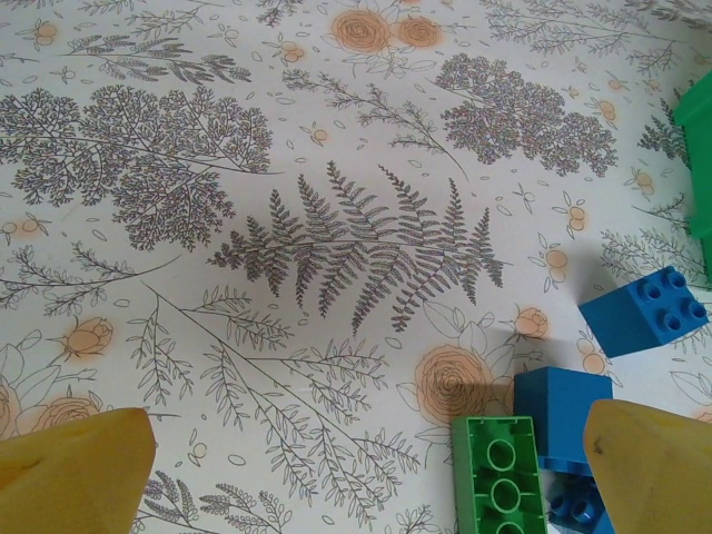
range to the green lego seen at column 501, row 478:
7.3 in
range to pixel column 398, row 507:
7.6 in
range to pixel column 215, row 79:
10.3 in
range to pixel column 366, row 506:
7.5 in
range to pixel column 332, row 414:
8.0 in
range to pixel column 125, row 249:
8.5 in
